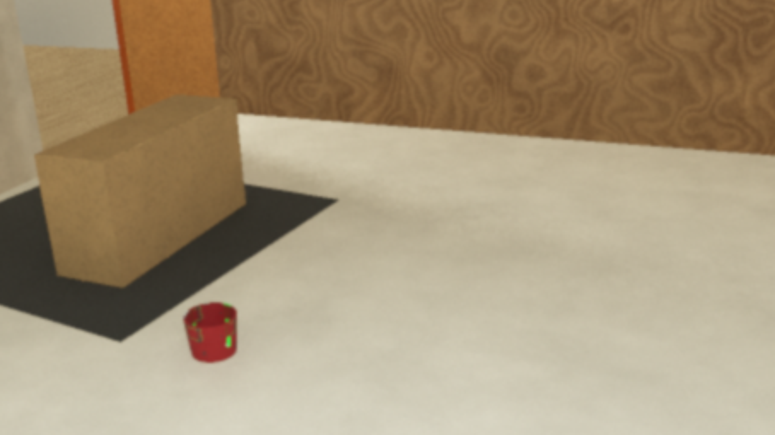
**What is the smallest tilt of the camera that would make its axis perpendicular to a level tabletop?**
68 degrees

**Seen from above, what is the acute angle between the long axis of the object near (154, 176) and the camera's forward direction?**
22 degrees

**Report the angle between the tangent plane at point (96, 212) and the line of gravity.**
0 degrees

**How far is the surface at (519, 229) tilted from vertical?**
90 degrees

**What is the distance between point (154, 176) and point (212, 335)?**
19 cm

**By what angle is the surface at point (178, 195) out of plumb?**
0 degrees

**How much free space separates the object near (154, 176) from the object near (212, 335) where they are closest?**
11 cm

